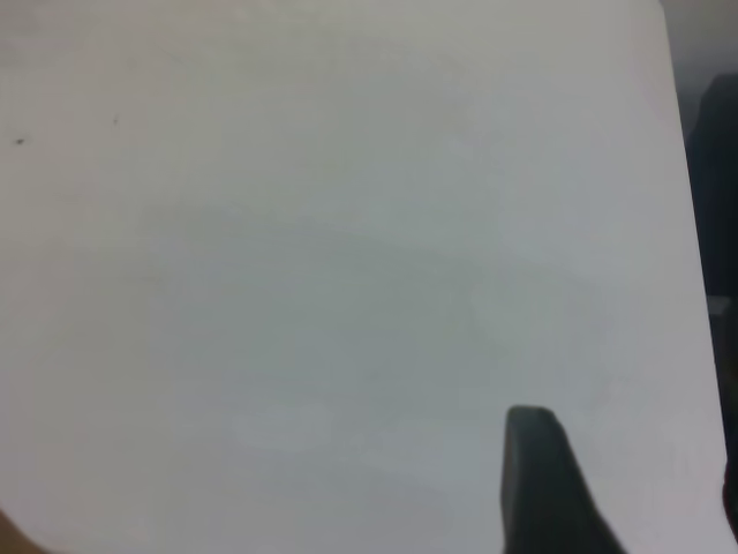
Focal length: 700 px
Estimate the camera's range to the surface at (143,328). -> The depth is 45.3 cm.
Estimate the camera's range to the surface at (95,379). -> The depth is 43.2 cm.
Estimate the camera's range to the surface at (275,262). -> The depth is 49.0 cm.
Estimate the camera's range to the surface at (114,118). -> The depth is 53.7 cm.
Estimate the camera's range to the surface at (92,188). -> The depth is 50.2 cm.
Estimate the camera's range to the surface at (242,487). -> The depth is 41.0 cm.
